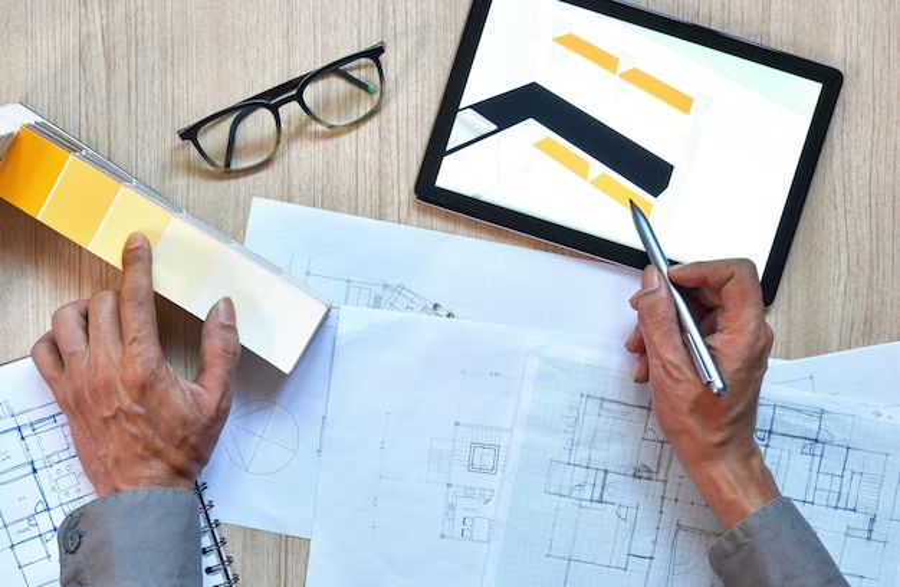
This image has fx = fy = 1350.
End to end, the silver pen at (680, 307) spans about 13.0 cm.
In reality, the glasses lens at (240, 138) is 5.2 cm wide.
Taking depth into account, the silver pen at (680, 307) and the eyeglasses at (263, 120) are 29.7 cm apart.
